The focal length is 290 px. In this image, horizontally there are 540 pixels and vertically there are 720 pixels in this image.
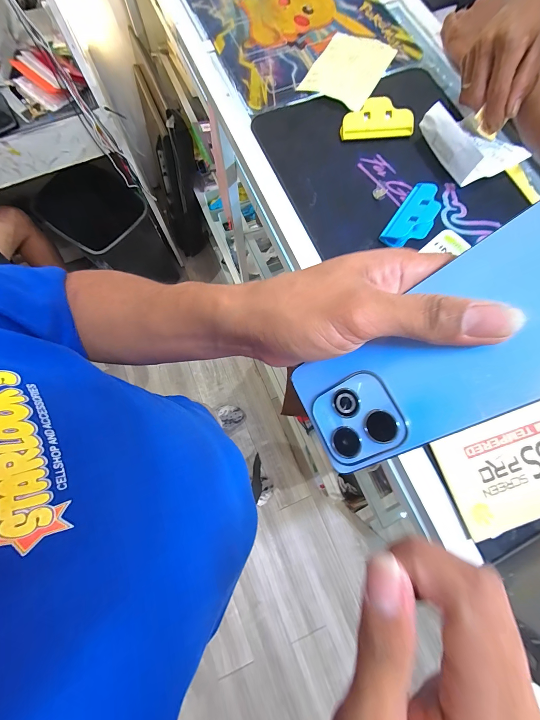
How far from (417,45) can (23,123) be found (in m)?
0.926

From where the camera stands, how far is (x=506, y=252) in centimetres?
13.8

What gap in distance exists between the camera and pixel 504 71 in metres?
0.344

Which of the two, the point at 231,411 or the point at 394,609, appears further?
the point at 231,411

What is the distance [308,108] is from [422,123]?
16.4 cm

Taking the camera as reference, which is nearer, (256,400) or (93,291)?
(93,291)

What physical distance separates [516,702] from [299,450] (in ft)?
3.984

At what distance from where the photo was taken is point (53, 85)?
74.5 centimetres

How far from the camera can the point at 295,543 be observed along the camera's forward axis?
3.955 ft

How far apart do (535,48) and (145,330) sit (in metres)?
0.547

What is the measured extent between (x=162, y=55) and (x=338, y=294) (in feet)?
4.804

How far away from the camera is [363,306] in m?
0.133

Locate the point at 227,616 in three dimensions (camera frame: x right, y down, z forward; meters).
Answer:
(-0.170, 1.035, 1.157)

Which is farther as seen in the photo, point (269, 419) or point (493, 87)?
point (269, 419)

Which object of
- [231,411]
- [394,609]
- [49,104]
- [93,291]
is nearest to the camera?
[394,609]

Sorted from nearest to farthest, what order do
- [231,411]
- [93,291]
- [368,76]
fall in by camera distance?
1. [93,291]
2. [368,76]
3. [231,411]

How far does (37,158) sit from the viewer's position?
2.632 ft

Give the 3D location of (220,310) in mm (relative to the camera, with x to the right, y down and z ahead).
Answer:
(-31, -31, 178)

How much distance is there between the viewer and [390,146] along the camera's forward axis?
0.411 metres

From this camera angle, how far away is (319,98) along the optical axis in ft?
1.418

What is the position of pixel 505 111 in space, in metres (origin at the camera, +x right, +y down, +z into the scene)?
(0.307, -0.324, 0.374)

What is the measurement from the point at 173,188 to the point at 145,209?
0.187 m

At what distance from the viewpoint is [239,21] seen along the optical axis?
467mm
